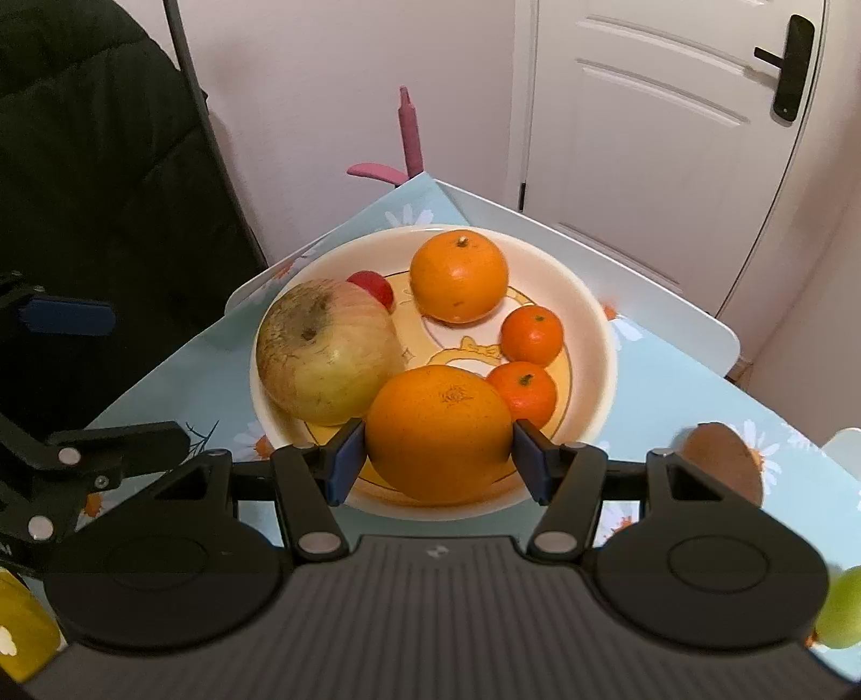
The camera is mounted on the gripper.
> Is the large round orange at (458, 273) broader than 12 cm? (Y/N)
N.
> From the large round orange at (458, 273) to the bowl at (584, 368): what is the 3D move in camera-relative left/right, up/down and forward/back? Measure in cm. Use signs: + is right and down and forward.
7.1, 5.3, -1.0
